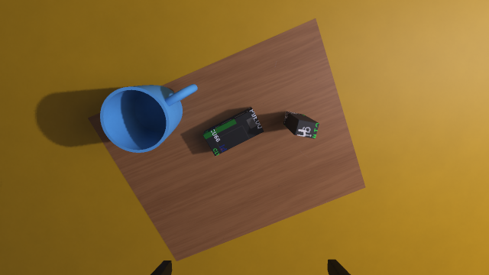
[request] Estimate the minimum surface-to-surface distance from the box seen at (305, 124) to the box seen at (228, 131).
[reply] 3.3cm.
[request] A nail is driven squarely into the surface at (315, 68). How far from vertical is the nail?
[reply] 0°.
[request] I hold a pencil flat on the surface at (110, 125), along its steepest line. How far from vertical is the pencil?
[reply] 0°.
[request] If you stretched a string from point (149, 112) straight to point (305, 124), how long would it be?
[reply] 22.2cm.
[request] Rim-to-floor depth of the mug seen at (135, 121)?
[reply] 8.1cm.
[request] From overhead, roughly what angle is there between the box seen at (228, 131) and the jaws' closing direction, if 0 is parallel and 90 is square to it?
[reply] 26°.
